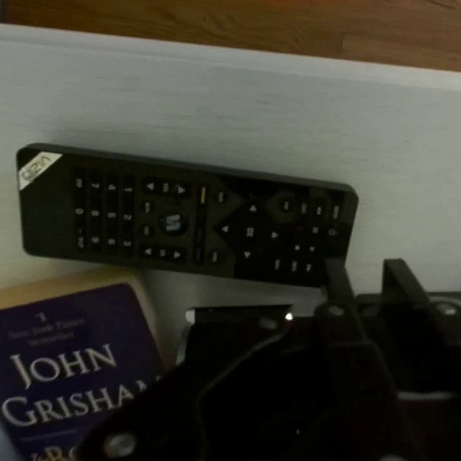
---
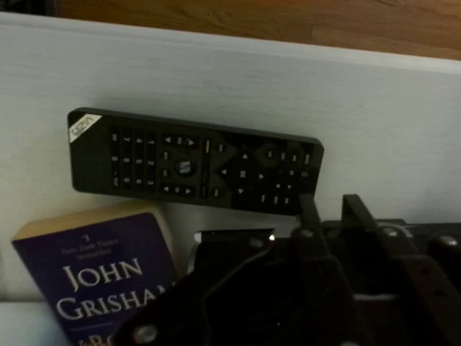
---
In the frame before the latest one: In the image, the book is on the left.
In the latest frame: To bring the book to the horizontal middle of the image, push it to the right.
